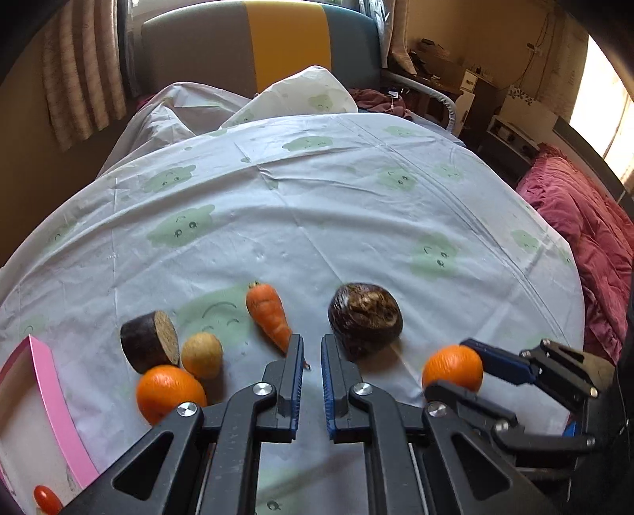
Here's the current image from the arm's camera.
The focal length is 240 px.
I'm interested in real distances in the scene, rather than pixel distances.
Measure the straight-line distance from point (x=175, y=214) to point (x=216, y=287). 3.8 inches
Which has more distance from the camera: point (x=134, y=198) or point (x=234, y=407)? point (x=134, y=198)
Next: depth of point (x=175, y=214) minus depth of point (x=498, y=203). -2.9 inches
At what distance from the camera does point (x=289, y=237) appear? 7.7 inches
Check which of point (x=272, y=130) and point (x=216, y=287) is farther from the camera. point (x=272, y=130)
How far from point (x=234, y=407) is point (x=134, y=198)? 10.2 inches
